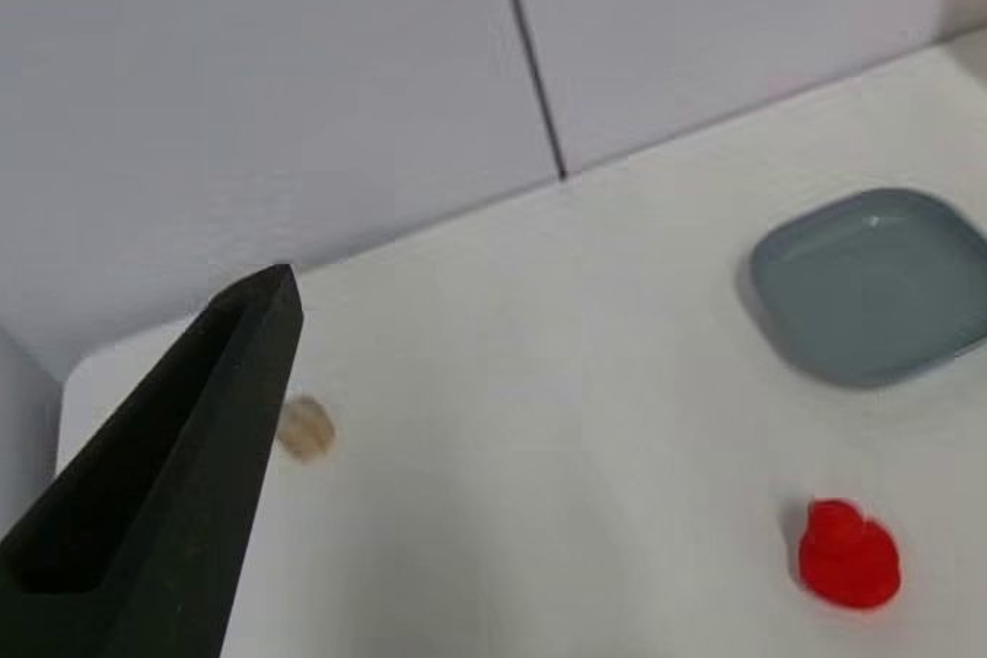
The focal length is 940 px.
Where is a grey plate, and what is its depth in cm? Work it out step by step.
Location: (876, 273)
Edge pixels: (773, 330), (985, 240)
Apparent span = sqrt((985 - 773)**2 + (330 - 240)**2) = 230 px
Actual span ~ 13.4 cm
Depth = focal length * actual span / apparent span = 940 * 13.4 / 230 = 54.8 cm
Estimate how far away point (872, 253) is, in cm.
57.2
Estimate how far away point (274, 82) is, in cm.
57.5
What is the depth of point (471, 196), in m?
0.679
